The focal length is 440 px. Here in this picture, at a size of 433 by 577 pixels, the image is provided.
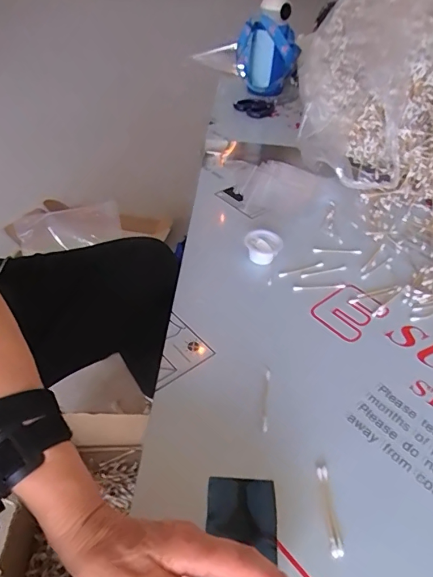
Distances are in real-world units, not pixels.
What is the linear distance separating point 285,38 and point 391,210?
54.4 cm

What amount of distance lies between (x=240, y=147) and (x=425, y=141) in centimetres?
41.2

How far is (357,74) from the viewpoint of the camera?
775 millimetres

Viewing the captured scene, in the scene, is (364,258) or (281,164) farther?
(281,164)

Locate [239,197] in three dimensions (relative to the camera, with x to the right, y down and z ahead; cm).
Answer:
(3.9, -15.3, 74.2)

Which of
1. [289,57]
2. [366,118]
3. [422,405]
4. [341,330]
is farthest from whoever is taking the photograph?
[289,57]

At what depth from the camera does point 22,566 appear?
2.251ft

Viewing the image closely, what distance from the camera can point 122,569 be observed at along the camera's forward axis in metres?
0.266

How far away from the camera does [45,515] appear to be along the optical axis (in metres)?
0.292

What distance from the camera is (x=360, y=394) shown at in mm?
471

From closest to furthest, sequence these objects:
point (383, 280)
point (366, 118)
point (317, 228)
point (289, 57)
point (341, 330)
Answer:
point (341, 330) → point (383, 280) → point (317, 228) → point (366, 118) → point (289, 57)

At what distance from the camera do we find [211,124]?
0.973 meters

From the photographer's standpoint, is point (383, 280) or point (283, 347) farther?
point (383, 280)

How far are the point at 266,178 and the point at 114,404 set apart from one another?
561 millimetres

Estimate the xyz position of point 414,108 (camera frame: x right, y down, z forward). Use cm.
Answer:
(34.3, -31.3, 76.5)

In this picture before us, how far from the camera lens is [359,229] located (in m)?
0.690

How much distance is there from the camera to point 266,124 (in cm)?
100.0

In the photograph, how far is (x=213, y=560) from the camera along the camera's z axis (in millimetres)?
280

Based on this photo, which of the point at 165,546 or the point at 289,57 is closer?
the point at 165,546

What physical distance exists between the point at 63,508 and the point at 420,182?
718mm

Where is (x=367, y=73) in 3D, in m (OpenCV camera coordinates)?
(0.258, -0.367, 0.752)

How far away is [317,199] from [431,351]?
1.074 ft

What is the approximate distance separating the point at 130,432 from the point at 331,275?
437 millimetres
